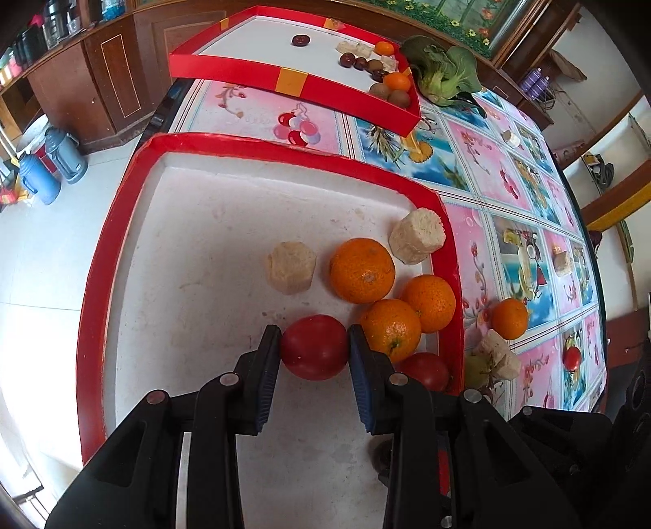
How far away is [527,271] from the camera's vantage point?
209 mm

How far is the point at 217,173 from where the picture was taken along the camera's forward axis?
149mm

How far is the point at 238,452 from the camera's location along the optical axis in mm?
103

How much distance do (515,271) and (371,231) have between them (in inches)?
7.12

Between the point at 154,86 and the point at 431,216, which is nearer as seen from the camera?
the point at 431,216

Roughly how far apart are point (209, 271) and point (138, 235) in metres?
0.053

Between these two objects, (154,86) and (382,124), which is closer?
(382,124)

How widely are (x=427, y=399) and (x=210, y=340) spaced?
0.104 metres

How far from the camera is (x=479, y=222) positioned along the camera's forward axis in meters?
0.206

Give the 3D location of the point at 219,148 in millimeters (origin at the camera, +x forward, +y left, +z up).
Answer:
(132, 57, 72)

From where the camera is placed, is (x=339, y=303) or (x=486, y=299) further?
(x=486, y=299)

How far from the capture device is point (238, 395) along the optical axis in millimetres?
73

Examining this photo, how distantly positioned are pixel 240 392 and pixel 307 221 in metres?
0.110

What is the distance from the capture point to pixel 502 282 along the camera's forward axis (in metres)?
0.193

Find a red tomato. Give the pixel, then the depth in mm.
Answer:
(314,346), 105 mm

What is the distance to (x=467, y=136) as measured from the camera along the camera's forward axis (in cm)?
26.2

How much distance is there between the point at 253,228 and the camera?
0.475 feet

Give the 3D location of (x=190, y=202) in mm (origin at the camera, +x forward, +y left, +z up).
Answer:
(139, 76, 40)
